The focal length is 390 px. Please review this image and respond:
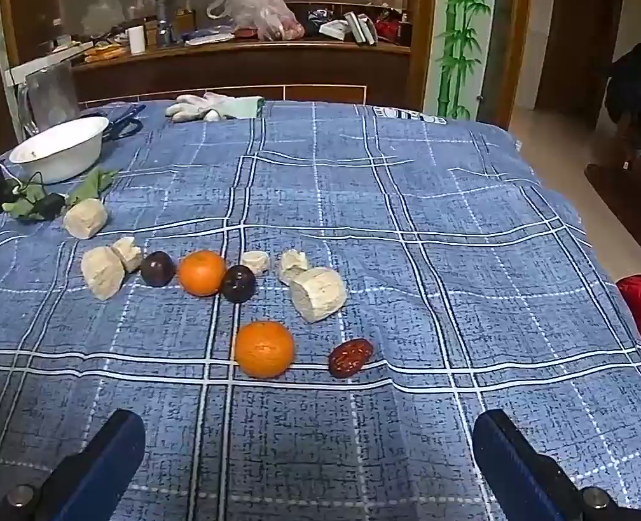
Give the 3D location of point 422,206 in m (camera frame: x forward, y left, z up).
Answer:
(0.392, -0.104, 0.057)

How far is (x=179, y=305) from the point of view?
0.893ft

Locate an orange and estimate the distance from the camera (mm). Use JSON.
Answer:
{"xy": [264, 348], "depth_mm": 213}

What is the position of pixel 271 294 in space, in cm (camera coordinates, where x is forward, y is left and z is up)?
(28.3, 3.5, -2.5)

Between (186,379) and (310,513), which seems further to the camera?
(186,379)

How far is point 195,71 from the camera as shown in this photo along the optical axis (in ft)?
2.85

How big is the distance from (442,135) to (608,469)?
1.528 feet

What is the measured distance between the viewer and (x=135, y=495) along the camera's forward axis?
0.16 meters

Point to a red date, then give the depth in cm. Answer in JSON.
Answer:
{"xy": [349, 357], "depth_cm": 22.5}

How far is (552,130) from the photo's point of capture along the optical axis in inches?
129.74

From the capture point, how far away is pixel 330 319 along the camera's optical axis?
0.27m

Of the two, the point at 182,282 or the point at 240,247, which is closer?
the point at 182,282

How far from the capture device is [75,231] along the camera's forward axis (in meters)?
0.33

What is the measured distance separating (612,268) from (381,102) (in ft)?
5.08

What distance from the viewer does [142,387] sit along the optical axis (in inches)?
8.44

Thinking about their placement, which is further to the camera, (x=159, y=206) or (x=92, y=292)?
(x=159, y=206)

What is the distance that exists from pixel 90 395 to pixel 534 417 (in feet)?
0.91

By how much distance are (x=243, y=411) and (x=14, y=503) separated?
0.16 metres

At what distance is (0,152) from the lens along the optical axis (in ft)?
3.62
